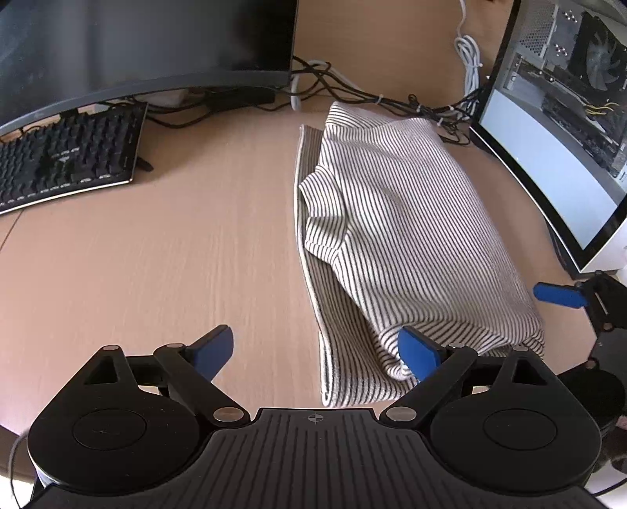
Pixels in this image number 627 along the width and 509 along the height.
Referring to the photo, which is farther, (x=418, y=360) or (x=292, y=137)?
(x=292, y=137)

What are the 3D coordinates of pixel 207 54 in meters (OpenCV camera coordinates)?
(-0.115, -0.233, 0.248)

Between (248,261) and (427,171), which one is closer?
(248,261)

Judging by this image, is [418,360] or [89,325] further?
[89,325]

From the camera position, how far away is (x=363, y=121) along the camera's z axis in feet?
1.040

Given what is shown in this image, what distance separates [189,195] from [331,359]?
0.721 ft

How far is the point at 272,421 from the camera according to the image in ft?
0.202

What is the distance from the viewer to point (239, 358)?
19.3 cm

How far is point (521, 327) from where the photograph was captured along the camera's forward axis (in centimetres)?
18.5

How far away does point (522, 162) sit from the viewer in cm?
35.3

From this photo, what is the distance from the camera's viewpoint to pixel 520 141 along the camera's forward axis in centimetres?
35.0

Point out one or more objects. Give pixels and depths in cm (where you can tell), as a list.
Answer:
- screen (548, 172): 30.2 cm
- keyboard (66, 157)

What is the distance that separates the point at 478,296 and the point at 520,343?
0.054 m

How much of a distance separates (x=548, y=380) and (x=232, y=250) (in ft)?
0.775

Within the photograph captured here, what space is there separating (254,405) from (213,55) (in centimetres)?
33.9

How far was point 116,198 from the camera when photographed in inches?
10.65

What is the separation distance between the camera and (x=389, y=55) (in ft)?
1.338

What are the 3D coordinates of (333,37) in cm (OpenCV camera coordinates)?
(3.5, -38.1, 37.9)
